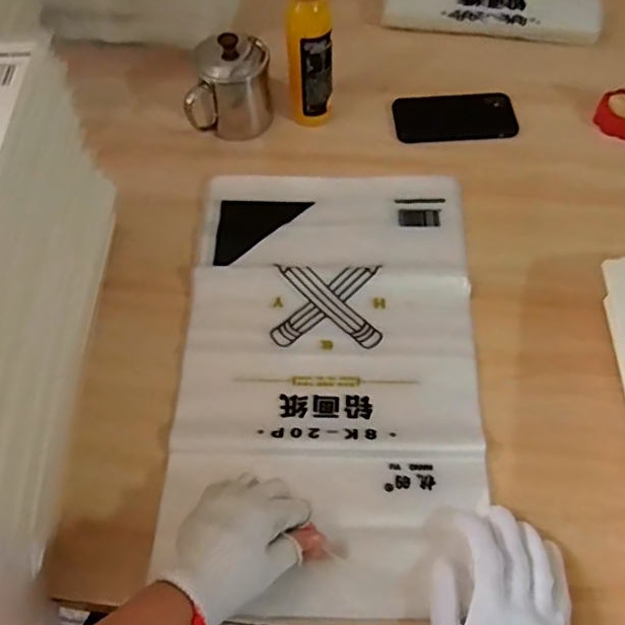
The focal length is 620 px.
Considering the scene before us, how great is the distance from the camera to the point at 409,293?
63.9 centimetres

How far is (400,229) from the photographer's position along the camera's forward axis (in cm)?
68.0

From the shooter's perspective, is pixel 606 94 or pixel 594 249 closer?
pixel 594 249

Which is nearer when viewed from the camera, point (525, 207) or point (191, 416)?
point (191, 416)

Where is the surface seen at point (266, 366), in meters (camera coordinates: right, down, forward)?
(-0.045, 0.053, 0.598)

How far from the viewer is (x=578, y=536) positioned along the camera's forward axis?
51.0 cm

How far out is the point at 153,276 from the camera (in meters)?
0.649

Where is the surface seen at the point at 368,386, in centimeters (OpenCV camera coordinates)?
(5.4, 7.0, 58.4)

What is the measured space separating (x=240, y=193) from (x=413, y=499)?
38.9 cm

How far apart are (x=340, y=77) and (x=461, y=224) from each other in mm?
281

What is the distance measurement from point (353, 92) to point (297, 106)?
0.084m

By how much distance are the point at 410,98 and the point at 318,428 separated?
0.462 metres

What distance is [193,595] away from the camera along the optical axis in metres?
0.414

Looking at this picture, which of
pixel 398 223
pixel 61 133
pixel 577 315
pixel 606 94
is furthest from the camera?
pixel 606 94

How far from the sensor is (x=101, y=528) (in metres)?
0.518

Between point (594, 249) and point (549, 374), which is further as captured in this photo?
point (594, 249)

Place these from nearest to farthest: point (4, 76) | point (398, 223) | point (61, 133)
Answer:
point (4, 76) < point (61, 133) < point (398, 223)

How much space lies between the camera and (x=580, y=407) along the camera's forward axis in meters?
0.550

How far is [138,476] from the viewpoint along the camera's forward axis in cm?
54.1

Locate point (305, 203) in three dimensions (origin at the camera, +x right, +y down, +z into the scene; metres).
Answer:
(-0.007, -0.122, 0.702)

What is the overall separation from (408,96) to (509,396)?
42.2 centimetres

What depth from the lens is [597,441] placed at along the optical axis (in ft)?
1.739

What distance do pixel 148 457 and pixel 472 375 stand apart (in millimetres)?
308
